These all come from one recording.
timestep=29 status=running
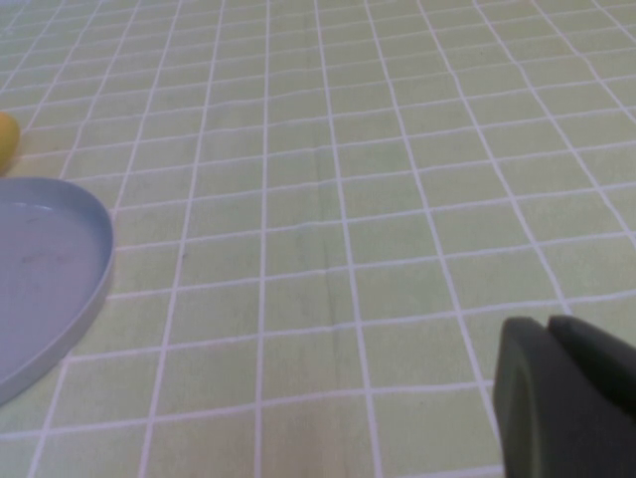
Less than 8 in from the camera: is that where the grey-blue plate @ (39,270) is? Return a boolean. False
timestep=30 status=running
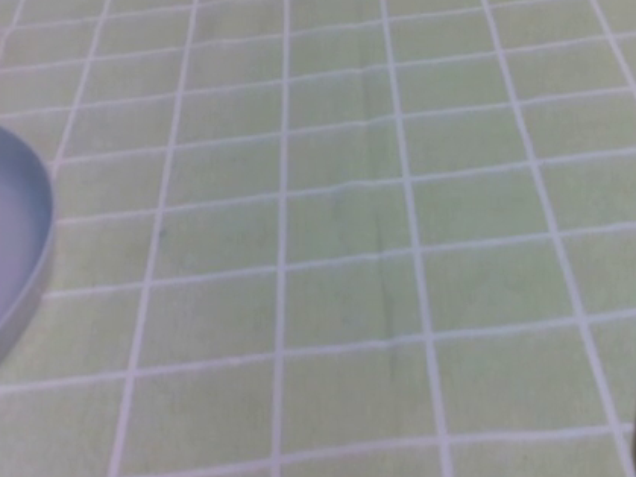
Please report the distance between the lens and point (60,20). Point (60,20) sits about 19.7 in away.
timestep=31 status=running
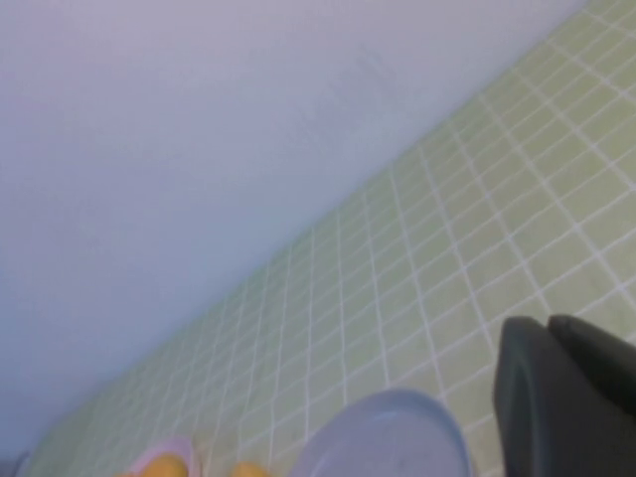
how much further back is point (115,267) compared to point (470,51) Approximately 7.7 in.
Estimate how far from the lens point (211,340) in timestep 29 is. 12.2 in from the camera.
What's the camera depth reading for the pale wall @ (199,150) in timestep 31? Roughly 31.9 in.
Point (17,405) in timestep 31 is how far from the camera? I'd say 43.4 in.
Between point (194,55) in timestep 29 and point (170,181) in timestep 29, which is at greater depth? My answer is point (194,55) in timestep 29.
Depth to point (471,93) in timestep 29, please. 18.1 in from the camera.
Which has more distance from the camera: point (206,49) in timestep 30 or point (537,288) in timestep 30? My answer is point (206,49) in timestep 30.
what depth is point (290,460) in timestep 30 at It's 11.0 in away.
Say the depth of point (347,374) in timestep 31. That's 22.6 in.
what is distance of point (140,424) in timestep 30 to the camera The depth is 11.8 in.
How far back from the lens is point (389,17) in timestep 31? That's 28.0 in.
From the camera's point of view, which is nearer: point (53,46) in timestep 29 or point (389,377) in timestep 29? Point (389,377) in timestep 29 is nearer the lens.
